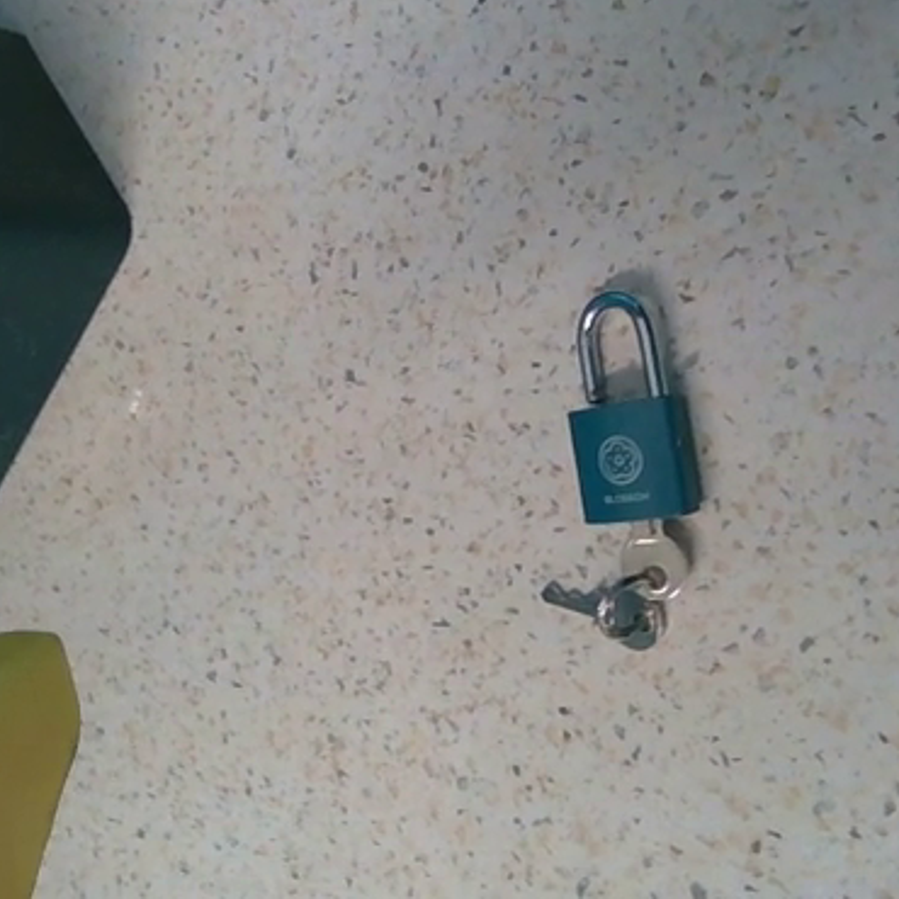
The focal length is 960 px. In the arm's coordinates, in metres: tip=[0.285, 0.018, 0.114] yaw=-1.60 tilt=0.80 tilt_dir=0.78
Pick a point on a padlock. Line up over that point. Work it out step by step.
Padlock: at (635, 455)
Going straight down, the gripper lands at: (841, 537)
Error right in the image ~ -0.037 m
Error up in the image ~ 0.014 m
Image right, in the arm's axes = (cos(yaw), sin(yaw)) = (cos(-1.60), sin(-1.60)) = (-0.029, -1.000)
Image up, in the arm's axes = (-sin(yaw), cos(yaw)) = (1.000, -0.029)
Move = error right * image right + error up * image up = -0.037 * (-0.029, -1.000) + 0.014 * (1.000, -0.029) = (0.015, 0.037) m
Goal = tip + move = (0.285, 0.018) + (0.015, 0.037) = (0.300, 0.055) m
Distance to move = sqrt(0.015**2 + 0.037**2) = 0.040 m
Lined up before the move (within 0.02 m)? 0.040 >= 0.02, so no
